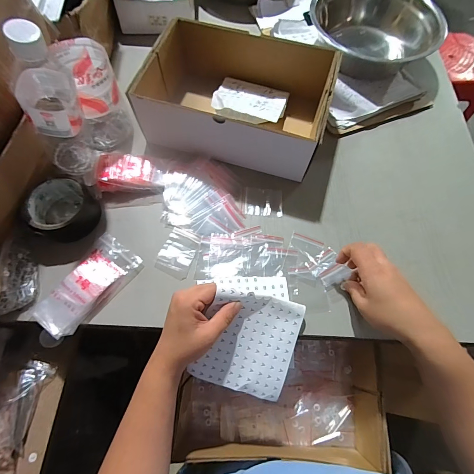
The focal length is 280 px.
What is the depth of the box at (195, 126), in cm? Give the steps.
Edge pixels: (133, 78), (325, 127)
Physical span ≈ 33.3 cm
Span in pixels = √((325 - 133)² + (127 - 78)²) = 198 px
Distance from the camera = focal length × physical span / span in pixels = 280 × 33.3 / 198 = 47.1 cm
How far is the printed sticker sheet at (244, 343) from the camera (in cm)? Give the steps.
Edge pixels: (273, 277), (237, 391)
Physical span ≈ 15.3 cm
Span in pixels = √((273 - 237)² + (391 - 277)²) = 120 px
Distance from the camera = focal length × physical span / span in pixels = 280 × 15.3 / 120 = 35.7 cm
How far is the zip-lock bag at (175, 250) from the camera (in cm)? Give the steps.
Edge pixels: (188, 230), (168, 274)
Physical span ≈ 7.0 cm
Span in pixels = √((188 - 168)² + (274 - 230)²) = 48 px
Distance from the camera = focal length × physical span / span in pixels = 280 × 7.0 / 48 = 40.8 cm
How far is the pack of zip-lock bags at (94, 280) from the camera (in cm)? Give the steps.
Edge pixels: (126, 248), (46, 332)
Physical span ≈ 15.9 cm
Span in pixels = √((126 - 46)² + (332 - 248)²) = 116 px
Distance from the camera = focal length × physical span / span in pixels = 280 × 15.9 / 116 = 38.4 cm
